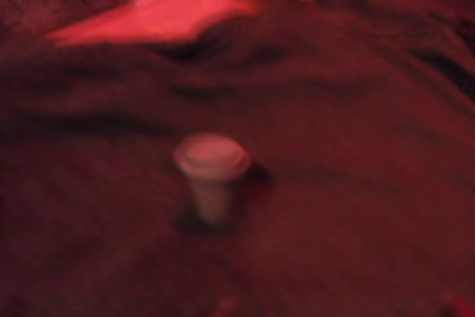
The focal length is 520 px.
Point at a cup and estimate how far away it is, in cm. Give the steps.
Position in the image: (213, 160)
Edge pixels: (203, 135), (233, 209)
Apparent size = sqrt((233 - 203)^2 + (209 - 135)^2) = 80 px
True size ≈ 4.4 cm
Depth = focal length * true size / apparent size = 520 * 4.4 / 80 = 28.6 cm
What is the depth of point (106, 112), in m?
0.348
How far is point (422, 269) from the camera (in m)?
0.274
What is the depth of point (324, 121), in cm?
36.0
